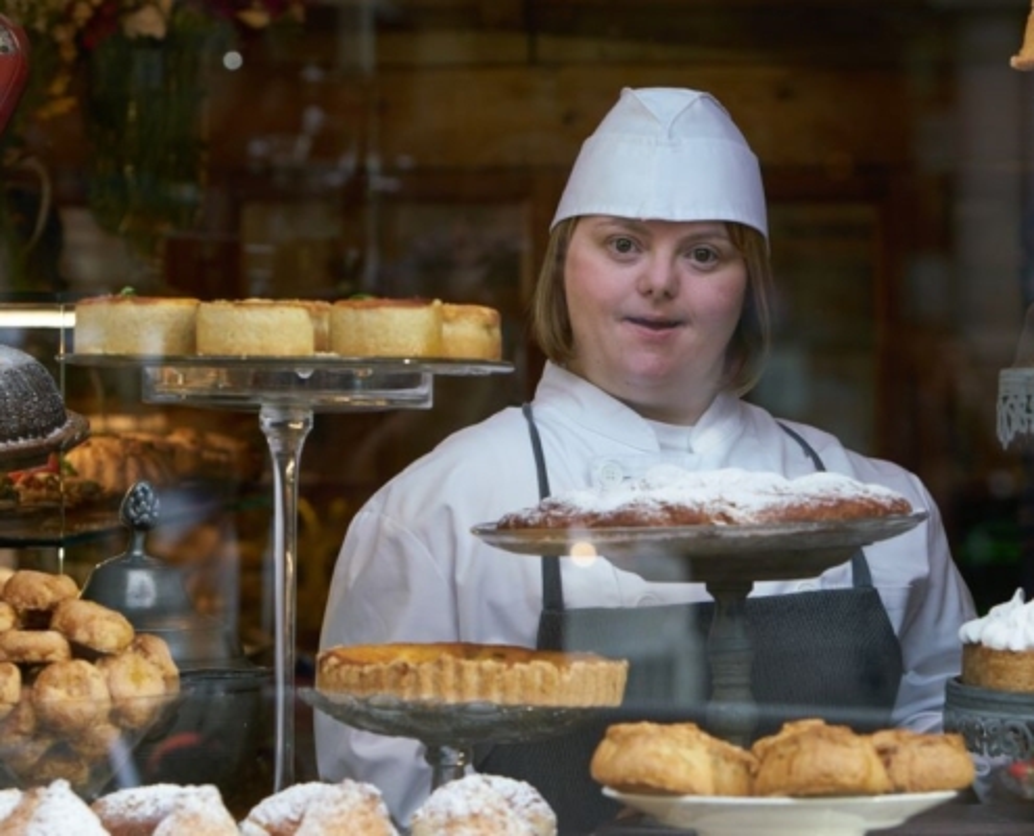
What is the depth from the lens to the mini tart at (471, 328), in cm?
235.4
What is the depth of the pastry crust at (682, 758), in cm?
176.4
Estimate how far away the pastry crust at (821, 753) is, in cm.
174.1
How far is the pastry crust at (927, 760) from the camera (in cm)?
176.4
